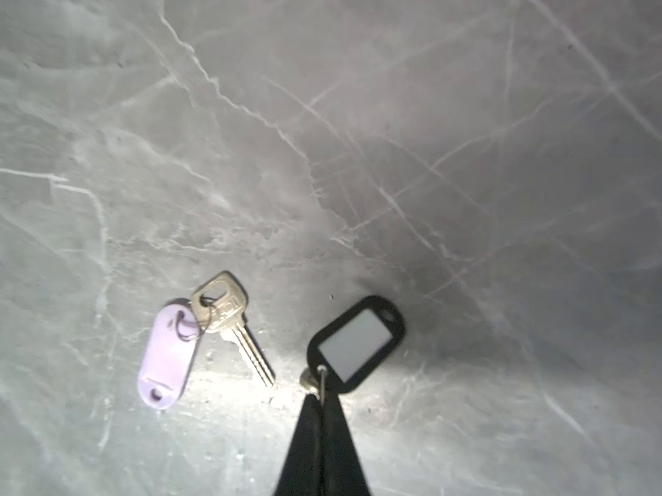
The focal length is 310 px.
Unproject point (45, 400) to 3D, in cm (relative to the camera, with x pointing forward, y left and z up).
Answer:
(15.4, 14.4, -7.1)

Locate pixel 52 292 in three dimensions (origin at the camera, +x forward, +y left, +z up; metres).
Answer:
(0.150, 0.139, -0.021)

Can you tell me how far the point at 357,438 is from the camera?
5.57 inches

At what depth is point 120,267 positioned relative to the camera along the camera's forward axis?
146 mm

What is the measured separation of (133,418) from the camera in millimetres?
150

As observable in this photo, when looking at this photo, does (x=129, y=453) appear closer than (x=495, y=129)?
No

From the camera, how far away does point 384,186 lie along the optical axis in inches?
5.28

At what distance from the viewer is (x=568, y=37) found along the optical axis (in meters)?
0.125

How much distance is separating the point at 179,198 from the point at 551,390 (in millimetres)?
179

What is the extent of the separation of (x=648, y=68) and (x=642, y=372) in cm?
11.4

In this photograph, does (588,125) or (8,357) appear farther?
(8,357)

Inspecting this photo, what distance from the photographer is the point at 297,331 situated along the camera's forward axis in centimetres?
14.1

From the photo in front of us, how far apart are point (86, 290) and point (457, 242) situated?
0.577ft

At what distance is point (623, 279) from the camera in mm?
129

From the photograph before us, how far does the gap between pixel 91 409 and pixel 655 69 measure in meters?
0.286

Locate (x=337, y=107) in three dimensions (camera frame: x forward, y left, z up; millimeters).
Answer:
(134, -3, 58)

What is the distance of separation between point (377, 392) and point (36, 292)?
0.173 m

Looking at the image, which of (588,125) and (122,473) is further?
(122,473)

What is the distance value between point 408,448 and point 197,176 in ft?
0.486

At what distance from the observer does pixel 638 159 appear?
0.126 metres

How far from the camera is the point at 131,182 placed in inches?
5.64
